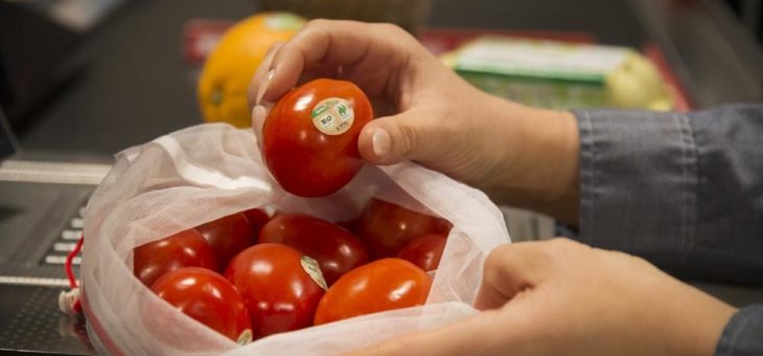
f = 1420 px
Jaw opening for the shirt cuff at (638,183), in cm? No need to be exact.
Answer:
9 cm, roughly.
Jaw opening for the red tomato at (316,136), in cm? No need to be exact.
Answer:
6 cm, roughly.
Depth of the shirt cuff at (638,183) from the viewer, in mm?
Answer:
Approximately 808 mm.
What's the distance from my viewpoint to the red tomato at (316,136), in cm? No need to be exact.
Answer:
About 68 cm.
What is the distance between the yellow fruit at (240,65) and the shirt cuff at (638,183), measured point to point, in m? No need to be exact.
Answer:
Approximately 0.28 m.
